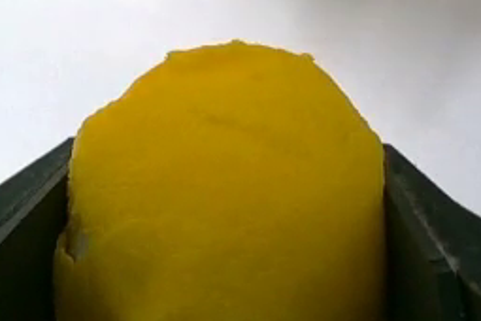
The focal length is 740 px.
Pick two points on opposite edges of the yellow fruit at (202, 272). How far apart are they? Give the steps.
Physical span ≈ 5.0 cm
Endpoints: (55, 272), (383, 272)
Span in the image = 383 - 55 = 328 px
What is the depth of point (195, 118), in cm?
11.3
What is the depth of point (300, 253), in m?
0.104
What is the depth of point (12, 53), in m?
0.270
